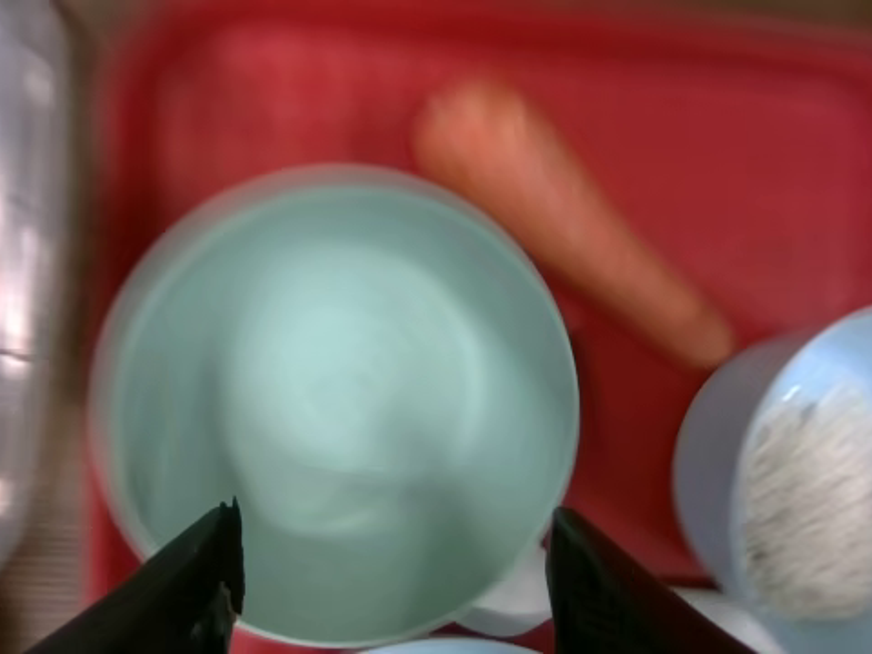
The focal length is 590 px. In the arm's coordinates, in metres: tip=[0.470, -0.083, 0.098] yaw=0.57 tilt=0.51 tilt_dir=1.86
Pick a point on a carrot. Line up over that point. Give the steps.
Carrot: at (493, 153)
Spot straight below the gripper: (349, 440)
Error right in the image: about 0.038 m
Error up in the image: about 0.086 m
Image right, in the arm's axes = (cos(yaw), sin(yaw)) = (cos(0.57), sin(0.57)) = (0.842, 0.540)
Image up, in the arm's axes = (-sin(yaw), cos(yaw)) = (-0.540, 0.842)
Move = error right * image right + error up * image up = 0.038 * (0.842, 0.540) + 0.086 * (-0.540, 0.842) = (-0.014, 0.093) m
Goal = tip + move = (0.470, -0.083) + (-0.014, 0.093) = (0.456, 0.010) m
Length of the move = sqrt((-0.014)^2 + 0.093^2) = 0.094 m
Lined up before moving (within 0.02 m)? 0.094 >= 0.02, so no
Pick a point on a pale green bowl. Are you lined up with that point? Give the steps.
Pale green bowl: at (335, 375)
Spot straight below the gripper: (349, 440)
Error right in the image: about -0.005 m
Error up in the image: about 0.021 m
Image right, in the arm's axes = (cos(yaw), sin(yaw)) = (cos(0.57), sin(0.57)) = (0.842, 0.540)
Image up, in the arm's axes = (-sin(yaw), cos(yaw)) = (-0.540, 0.842)
Move = error right * image right + error up * image up = -0.005 * (0.842, 0.540) + 0.021 * (-0.540, 0.842) = (-0.016, 0.015) m
Goal = tip + move = (0.470, -0.083) + (-0.016, 0.015) = (0.454, -0.068) m
Length of the move = sqrt((-0.016)^2 + 0.015^2) = 0.022 m
Lined up (within 0.02 m)? 0.022 >= 0.02, so no
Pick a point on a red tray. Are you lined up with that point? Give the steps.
Red tray: at (763, 135)
Spot straight below the gripper: (349, 440)
Error right in the image: about 0.154 m
Error up in the image: about 0.113 m
Image right, in the arm's axes = (cos(yaw), sin(yaw)) = (cos(0.57), sin(0.57)) = (0.842, 0.540)
Image up, in the arm's axes = (-sin(yaw), cos(yaw)) = (-0.540, 0.842)
Move = error right * image right + error up * image up = 0.154 * (0.842, 0.540) + 0.113 * (-0.540, 0.842) = (0.069, 0.178) m
Goal = tip + move = (0.470, -0.083) + (0.069, 0.178) = (0.539, 0.095) m
Length of the move = sqrt(0.069^2 + 0.178^2) = 0.191 m
Lined up (within 0.02 m)? 0.191 >= 0.02, so no
